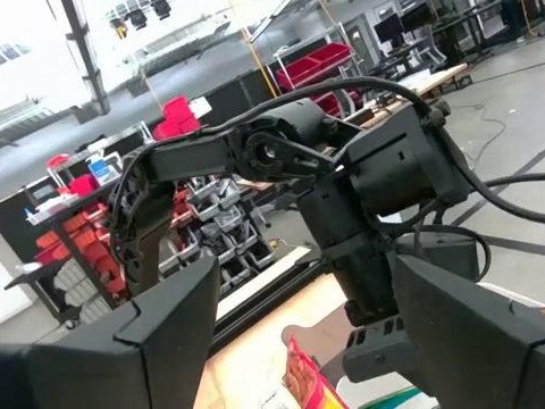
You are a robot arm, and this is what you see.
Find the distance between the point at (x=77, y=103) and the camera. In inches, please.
Depth: 180.8 inches.
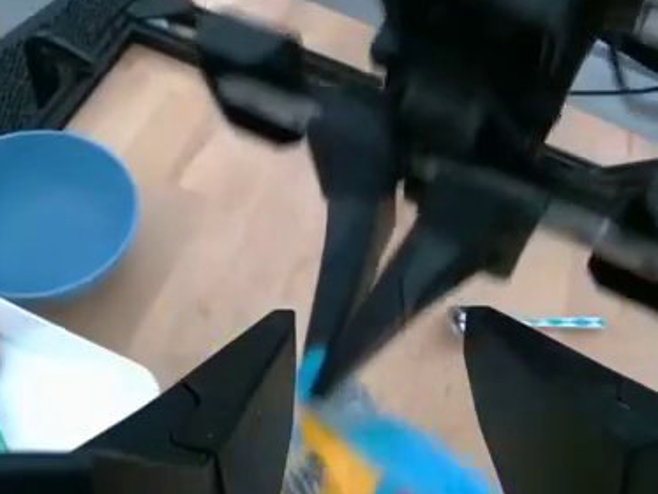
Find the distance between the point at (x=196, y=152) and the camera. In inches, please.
Depth: 22.6 inches.
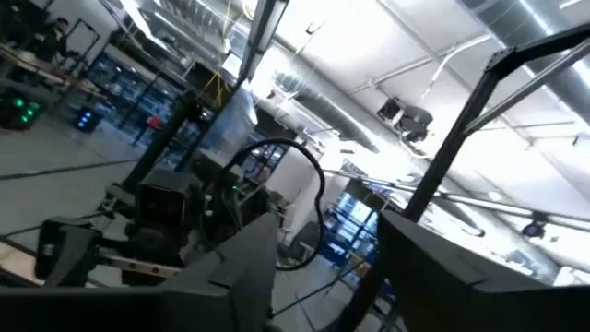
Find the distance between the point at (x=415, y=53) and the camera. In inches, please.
Depth: 118.7 inches.
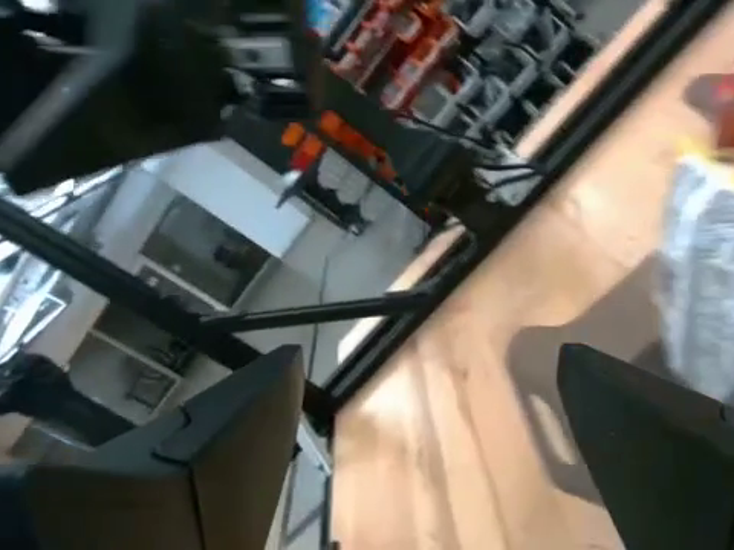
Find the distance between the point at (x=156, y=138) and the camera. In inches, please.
Depth: 7.5 inches.
